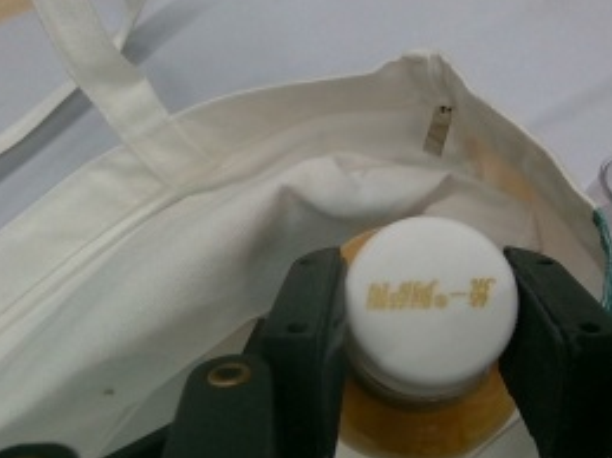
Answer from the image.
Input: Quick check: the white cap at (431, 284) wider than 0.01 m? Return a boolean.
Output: true
